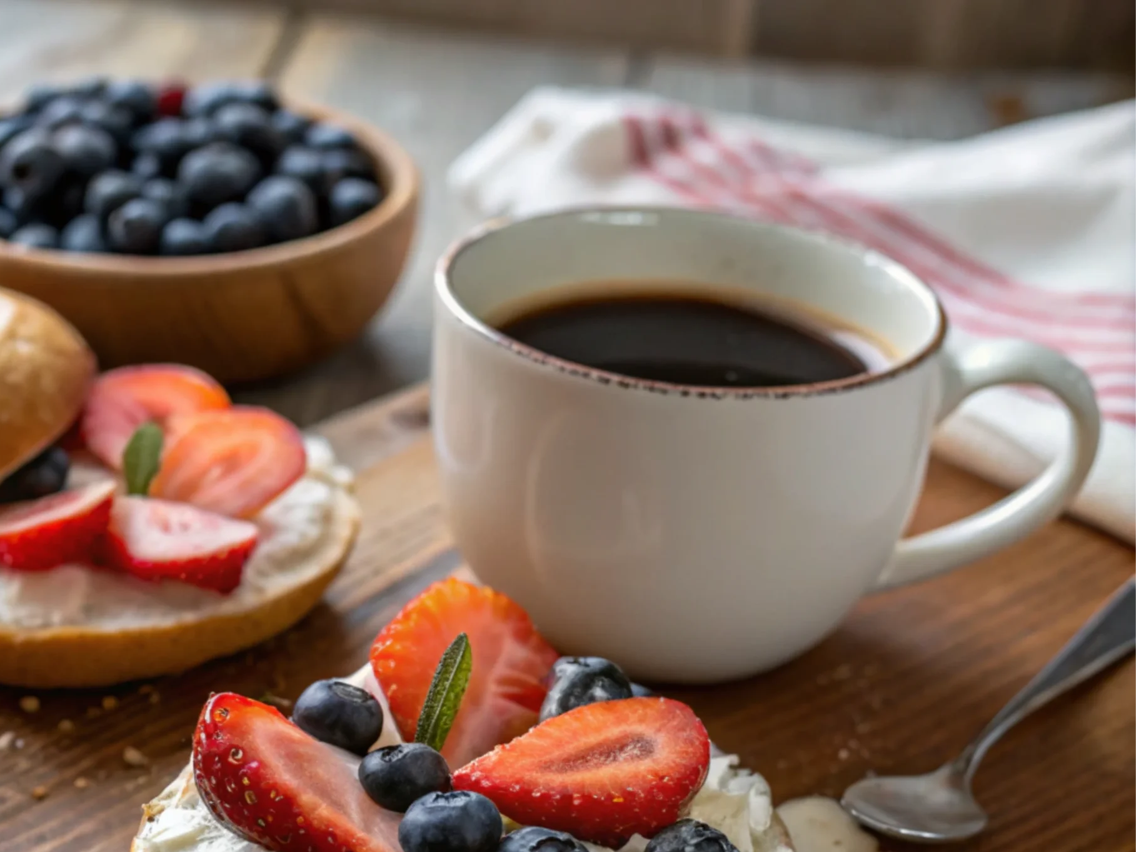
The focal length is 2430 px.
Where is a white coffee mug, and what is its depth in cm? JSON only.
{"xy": [709, 463], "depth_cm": 43.0}
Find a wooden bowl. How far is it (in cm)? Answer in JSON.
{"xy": [182, 292], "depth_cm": 54.2}
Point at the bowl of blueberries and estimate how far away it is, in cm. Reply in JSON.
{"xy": [165, 218], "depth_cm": 56.9}
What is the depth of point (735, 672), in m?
0.465
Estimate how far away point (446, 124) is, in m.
0.772
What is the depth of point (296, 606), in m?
0.470
